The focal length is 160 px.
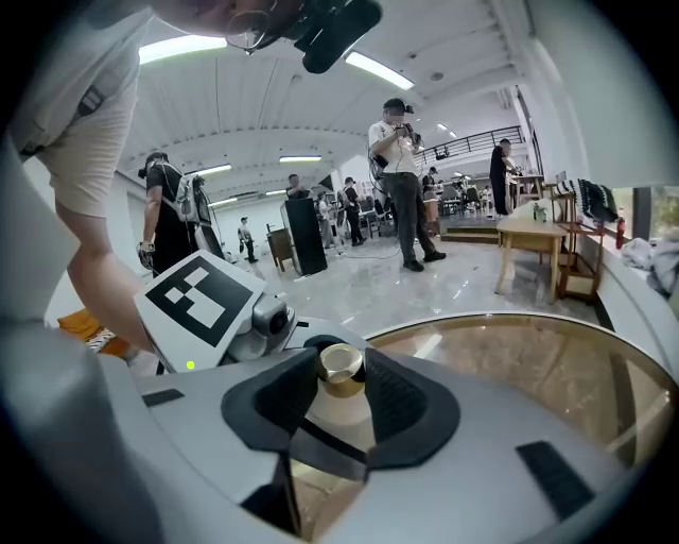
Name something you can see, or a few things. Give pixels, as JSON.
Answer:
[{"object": "gold knob", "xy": [340, 366]}, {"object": "wooden table", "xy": [532, 230]}]

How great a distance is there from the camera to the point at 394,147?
126.2 centimetres

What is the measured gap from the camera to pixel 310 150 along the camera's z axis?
12.536 feet

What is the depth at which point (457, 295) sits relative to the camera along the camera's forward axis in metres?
1.025

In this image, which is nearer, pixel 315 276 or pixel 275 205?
pixel 315 276

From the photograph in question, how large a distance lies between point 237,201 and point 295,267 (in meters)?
3.980

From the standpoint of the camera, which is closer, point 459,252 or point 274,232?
point 459,252

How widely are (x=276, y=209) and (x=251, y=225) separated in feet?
3.229

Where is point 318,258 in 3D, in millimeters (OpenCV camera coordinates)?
(-362, -149, 2326)

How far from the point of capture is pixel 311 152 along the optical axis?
3.954m

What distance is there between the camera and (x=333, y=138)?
3411 mm

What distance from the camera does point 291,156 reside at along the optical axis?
3.503m

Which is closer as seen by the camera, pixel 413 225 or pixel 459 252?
pixel 413 225

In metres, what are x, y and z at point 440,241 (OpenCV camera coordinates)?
(1.768, -0.492, 2.623)

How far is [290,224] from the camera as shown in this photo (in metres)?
2.038

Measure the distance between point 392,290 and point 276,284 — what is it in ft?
5.538

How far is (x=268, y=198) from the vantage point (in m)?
4.803

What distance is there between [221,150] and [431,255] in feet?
14.788
